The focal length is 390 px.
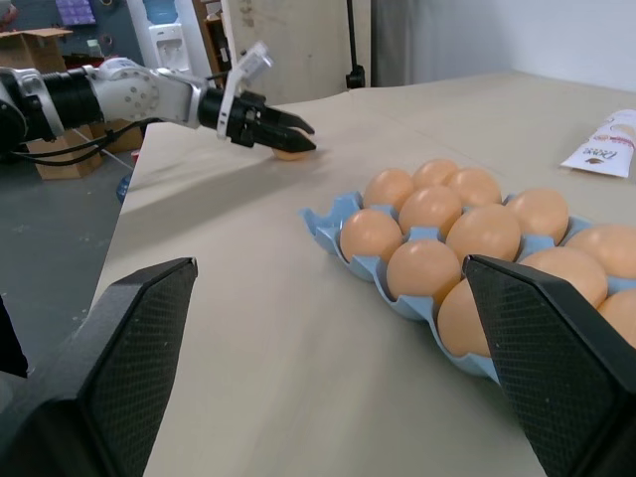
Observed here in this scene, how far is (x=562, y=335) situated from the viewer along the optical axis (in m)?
0.07

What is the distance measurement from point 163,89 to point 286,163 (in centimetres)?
16.4

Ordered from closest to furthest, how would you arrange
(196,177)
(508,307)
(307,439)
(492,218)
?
1. (508,307)
2. (307,439)
3. (492,218)
4. (196,177)

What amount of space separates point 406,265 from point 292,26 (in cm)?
101.7

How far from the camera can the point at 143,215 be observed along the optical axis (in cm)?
40.2

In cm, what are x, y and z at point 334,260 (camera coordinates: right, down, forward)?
(1.8, 1.8, 30.3)

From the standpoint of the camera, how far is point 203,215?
39.0 centimetres

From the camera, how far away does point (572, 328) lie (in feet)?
0.21

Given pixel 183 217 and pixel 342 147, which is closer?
pixel 183 217

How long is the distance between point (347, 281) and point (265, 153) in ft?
0.99

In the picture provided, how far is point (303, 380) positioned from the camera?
0.21 m

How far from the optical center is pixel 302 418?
0.19 m

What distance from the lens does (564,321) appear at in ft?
0.22

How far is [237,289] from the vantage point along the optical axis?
0.924ft

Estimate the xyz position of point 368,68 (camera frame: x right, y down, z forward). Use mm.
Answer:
(169, -500, 1154)

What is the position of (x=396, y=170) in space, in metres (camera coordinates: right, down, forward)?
(0.069, -0.054, 0.319)

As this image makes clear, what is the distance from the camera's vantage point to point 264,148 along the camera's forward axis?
54.8 cm

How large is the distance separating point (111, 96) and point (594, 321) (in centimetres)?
46.0

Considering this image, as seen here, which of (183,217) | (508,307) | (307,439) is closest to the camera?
(508,307)

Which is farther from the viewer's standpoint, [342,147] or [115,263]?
[342,147]

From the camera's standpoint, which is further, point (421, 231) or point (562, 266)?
point (421, 231)

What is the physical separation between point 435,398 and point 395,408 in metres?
0.02

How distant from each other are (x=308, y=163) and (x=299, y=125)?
52mm
